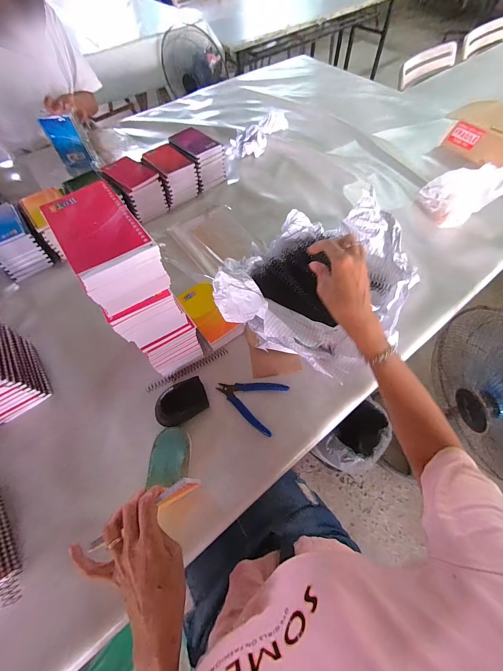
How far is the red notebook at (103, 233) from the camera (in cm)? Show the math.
Edge pixels: (58, 243), (129, 210)
Actual size ≈ 8.5 cm
Apparent size = sqrt((129 - 58)^2 + (243 - 210)^2) = 78 px
Focal length ≈ 280 px
Distance = focal length * actual size / apparent size = 280 * 8.5 / 78 = 30.5 cm
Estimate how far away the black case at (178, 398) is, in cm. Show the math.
Edge pixels: (155, 418), (204, 388)
Actual size ≈ 9.9 cm
Apparent size = sqrt((204 - 155)^2 + (418 - 388)^2) = 57 px
Distance = focal length * actual size / apparent size = 280 * 9.9 / 57 = 48.6 cm
